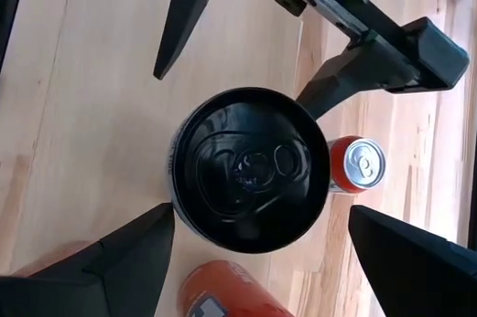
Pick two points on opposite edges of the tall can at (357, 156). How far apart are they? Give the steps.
True span: about 6.1 cm
Edge pixels: (357, 136), (358, 193)
Apparent span = sqrt((358 - 357)^2 + (193 - 136)^2) = 57 px
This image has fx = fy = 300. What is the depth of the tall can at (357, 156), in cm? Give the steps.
Depth = focal length * true span / apparent span = 300 * 6.1 / 57 = 32.1 cm
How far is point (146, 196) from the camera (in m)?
0.234
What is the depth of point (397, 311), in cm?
8.1
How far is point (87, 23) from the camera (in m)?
0.230
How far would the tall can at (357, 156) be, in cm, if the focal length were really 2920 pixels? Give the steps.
Depth = focal length * true span / apparent span = 2920 * 6.1 / 57 = 312.5 cm
